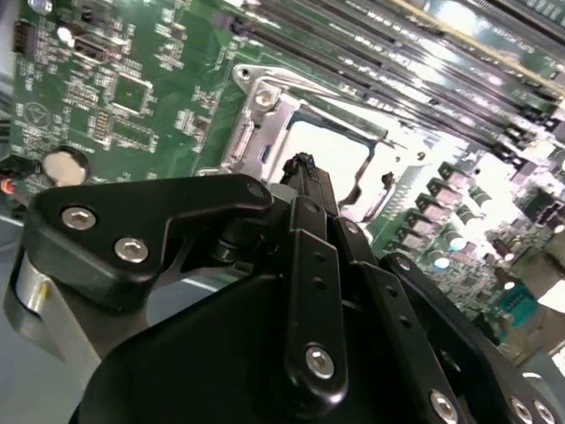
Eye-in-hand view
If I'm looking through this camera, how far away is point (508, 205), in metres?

approx. 0.20m

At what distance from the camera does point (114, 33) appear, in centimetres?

approx. 16cm

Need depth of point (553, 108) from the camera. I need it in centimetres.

approx. 16cm

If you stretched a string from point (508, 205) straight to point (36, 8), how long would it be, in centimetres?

approx. 24cm

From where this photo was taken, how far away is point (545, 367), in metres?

approx. 0.21m

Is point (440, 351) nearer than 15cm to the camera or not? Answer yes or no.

yes

